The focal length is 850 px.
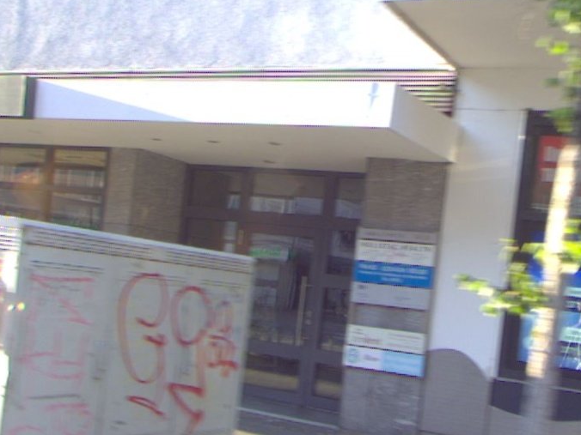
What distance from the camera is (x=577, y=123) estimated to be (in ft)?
12.0

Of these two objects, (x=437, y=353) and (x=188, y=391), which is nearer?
(x=188, y=391)

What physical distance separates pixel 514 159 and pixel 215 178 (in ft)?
15.7

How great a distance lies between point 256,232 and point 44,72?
133 inches

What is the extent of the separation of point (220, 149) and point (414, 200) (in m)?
2.25

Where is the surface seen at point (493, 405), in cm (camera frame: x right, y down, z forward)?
(193, 171, 777)

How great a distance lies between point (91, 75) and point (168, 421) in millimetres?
6665

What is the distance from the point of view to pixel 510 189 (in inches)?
314

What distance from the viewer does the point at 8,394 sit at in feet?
13.5

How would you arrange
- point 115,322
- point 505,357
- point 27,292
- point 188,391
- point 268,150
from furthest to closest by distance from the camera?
point 268,150
point 505,357
point 188,391
point 115,322
point 27,292

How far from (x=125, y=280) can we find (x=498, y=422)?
4.41 metres

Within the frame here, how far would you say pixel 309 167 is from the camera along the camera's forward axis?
9.81 meters

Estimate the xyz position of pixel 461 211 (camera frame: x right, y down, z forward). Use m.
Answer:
(1.67, -0.06, 8.22)

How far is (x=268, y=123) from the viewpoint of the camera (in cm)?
761

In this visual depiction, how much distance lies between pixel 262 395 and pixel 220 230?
2.60m

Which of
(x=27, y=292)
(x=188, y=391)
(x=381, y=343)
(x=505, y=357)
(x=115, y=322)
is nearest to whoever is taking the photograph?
(x=27, y=292)

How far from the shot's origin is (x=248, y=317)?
5.84 metres

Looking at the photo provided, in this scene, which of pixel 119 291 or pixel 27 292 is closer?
pixel 27 292

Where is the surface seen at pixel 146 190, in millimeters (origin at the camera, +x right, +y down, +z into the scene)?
(-1725, -284, 10594)

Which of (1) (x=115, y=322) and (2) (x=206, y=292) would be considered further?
(2) (x=206, y=292)

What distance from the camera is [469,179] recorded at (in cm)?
822

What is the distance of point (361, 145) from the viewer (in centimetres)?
791

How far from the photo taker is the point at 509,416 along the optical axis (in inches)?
303
